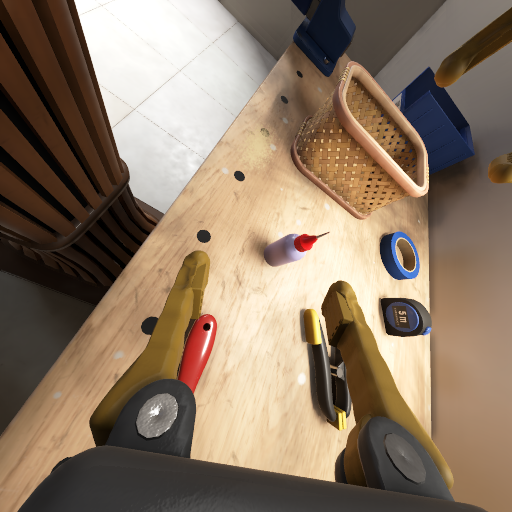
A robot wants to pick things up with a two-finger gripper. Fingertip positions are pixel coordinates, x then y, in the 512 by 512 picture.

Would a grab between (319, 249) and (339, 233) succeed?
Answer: No

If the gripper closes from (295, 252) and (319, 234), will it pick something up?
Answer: Yes

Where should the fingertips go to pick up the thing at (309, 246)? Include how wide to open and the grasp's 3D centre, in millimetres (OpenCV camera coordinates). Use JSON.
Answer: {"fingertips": [[290, 229], [322, 257]], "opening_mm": 52, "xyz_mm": [60, -14, 212]}

